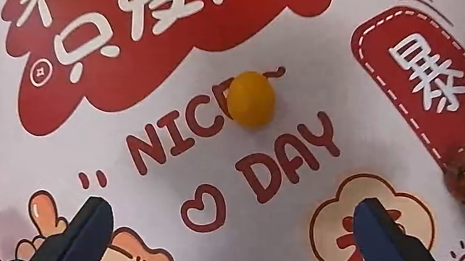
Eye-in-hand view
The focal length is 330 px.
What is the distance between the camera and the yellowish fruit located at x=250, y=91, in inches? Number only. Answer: 8.0
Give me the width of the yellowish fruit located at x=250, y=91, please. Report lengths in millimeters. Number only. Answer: 30
